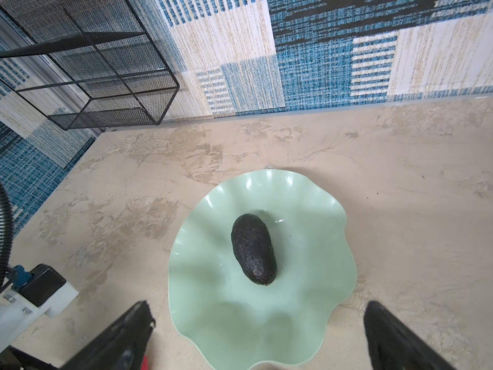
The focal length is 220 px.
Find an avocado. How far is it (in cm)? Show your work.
Pixel: (253, 250)
Opposite edges: (234, 255), (271, 245)
Apparent span = √((271 - 234)² + (255 - 245)²) = 38 px
Physical span ≈ 4.9 cm
Distance = focal length × physical span / apparent span = 220 × 4.9 / 38 = 28.4 cm
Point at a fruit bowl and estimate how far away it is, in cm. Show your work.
Pixel: (249, 323)
Opposite edges: (242, 174), (276, 362)
Apparent span = √((276 - 242)² + (362 - 174)²) = 191 px
Physical span ≈ 21.9 cm
Distance = focal length × physical span / apparent span = 220 × 21.9 / 191 = 25.2 cm
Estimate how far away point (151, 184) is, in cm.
48.0
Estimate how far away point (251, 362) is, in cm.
19.8
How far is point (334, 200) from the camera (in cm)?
26.5
